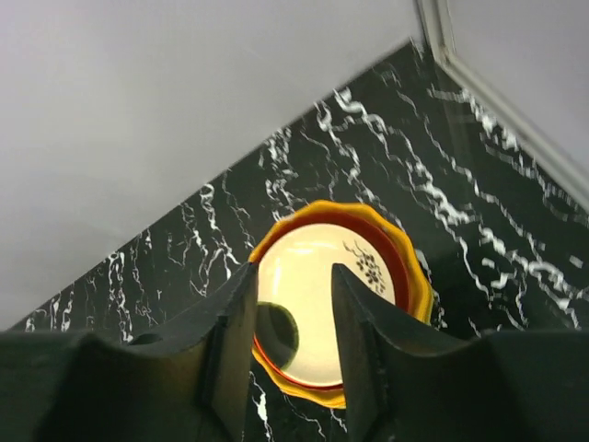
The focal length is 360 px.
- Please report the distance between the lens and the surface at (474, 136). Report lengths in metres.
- 0.401 m
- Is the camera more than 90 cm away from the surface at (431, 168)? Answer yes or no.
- No
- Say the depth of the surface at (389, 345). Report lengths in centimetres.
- 6.7 cm
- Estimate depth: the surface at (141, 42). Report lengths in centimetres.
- 38.1 cm
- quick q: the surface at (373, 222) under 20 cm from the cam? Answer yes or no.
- No
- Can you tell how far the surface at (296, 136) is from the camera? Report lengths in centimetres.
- 52.7 cm
